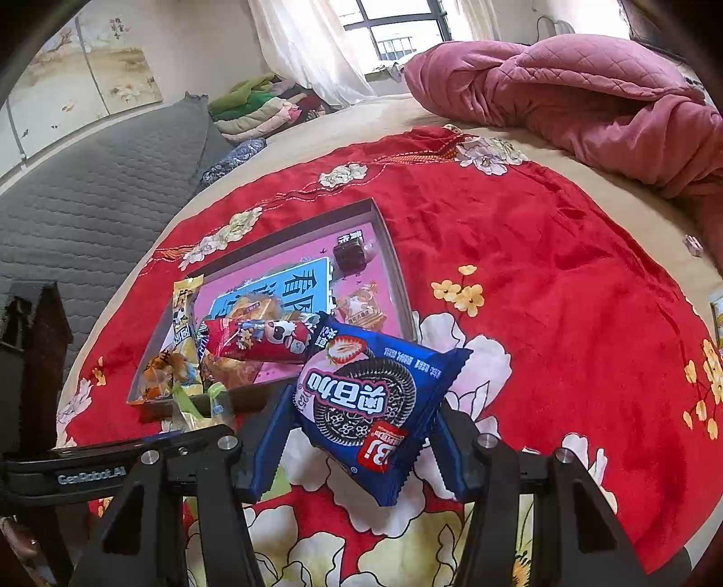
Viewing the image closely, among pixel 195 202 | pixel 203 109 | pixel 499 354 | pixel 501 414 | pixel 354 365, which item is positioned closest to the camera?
pixel 354 365

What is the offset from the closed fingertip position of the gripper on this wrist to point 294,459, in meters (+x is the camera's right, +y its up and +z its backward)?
(-0.044, -0.059, -0.034)

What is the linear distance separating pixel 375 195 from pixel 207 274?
0.897ft

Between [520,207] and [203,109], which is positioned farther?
[203,109]

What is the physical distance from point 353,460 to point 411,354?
0.152 feet

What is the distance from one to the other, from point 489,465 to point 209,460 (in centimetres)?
8.2

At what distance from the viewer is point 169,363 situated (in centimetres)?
23.1

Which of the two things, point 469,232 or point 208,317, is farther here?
point 208,317

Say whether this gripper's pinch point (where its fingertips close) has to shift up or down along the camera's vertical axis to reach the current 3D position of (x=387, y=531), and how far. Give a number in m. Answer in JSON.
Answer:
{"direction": "down", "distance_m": 0.079}

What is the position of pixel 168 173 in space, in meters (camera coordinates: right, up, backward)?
(-0.845, 0.633, -0.897)

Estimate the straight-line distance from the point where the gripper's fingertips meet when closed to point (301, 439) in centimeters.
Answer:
7.5

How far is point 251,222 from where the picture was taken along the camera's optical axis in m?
0.454

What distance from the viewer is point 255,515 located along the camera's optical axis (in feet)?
0.458

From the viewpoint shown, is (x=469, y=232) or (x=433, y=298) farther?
(x=469, y=232)

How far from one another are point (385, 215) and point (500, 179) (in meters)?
0.188

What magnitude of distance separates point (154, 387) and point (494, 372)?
28.1 centimetres

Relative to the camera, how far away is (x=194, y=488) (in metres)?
0.060

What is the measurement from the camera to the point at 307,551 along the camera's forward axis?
11.5 centimetres

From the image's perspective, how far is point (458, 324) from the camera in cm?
19.4

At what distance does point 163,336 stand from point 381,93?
2.781 meters

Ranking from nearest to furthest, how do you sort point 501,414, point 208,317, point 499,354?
point 501,414, point 499,354, point 208,317

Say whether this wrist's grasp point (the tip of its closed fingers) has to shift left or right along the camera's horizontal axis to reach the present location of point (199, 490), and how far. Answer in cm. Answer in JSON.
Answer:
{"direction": "left", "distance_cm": 4.3}

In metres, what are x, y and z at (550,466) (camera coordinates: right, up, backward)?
(0.061, -0.048, -0.062)

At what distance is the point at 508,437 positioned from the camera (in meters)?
0.122

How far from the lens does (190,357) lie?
21.4 cm

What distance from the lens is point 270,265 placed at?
342 mm

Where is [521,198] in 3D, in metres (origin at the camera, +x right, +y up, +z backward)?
(0.206, 0.148, -0.283)
